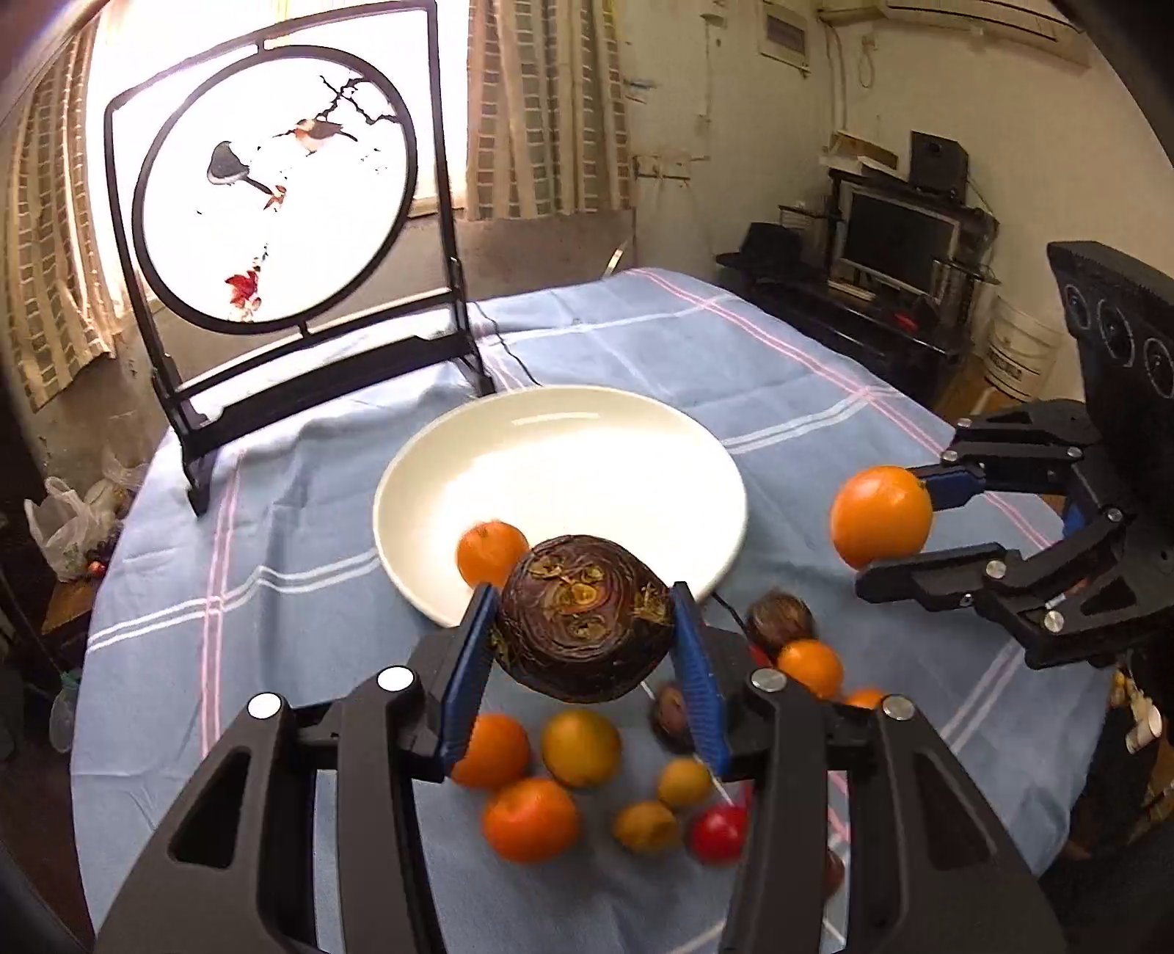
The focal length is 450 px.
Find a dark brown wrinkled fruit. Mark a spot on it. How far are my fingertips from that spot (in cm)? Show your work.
Where the fingertips would meet: pixel (579, 600), depth: about 13.1 cm
Dark brown wrinkled fruit: pixel (582, 616), depth: about 9.9 cm
Ahead = object depth - fingertip depth = 9.9 - 13.1 = -3.2 cm
Right of the fingertips: about 0.1 cm
Down from the fingertips: about -0.5 cm
Straight-line distance = sqrt(ahead^2 + right^2 + down^2) = sqrt((-3.2)^2 + 0.1^2 + (-0.5)^2) = 3.2 cm
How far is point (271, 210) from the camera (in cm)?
29.2
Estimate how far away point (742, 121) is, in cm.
103.7
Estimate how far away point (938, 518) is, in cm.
29.7
